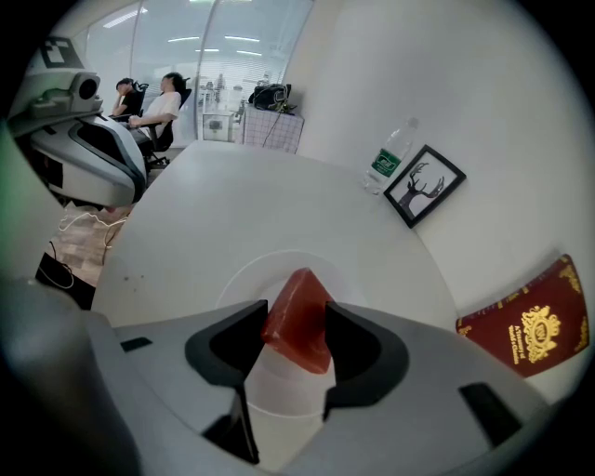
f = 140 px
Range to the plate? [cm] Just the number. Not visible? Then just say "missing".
11.6
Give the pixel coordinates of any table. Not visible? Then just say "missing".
(232, 201)
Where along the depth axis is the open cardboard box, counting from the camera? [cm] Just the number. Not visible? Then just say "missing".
missing
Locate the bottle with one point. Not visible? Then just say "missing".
(390, 155)
